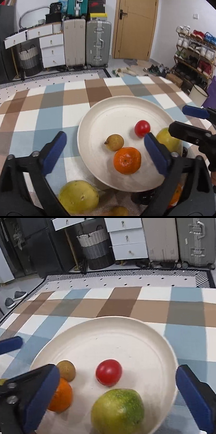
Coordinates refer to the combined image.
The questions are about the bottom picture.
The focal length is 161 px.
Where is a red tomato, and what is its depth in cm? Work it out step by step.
Pixel: (108, 372)
Edge pixels: (99, 382), (119, 362)
Apparent size = sqrt((119 - 99)^2 + (382 - 362)^2) = 28 px
Actual size: about 3.3 cm
Distance = focal length * actual size / apparent size = 161 * 3.3 / 28 = 19.0 cm
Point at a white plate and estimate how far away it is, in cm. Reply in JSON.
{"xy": [110, 327], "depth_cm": 25.0}
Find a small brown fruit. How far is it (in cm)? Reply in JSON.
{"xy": [66, 370], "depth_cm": 19.1}
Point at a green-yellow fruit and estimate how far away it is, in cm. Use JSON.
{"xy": [117, 413], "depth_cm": 11.6}
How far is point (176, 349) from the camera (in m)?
0.209
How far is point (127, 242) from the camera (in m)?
1.409
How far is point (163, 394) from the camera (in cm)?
15.8
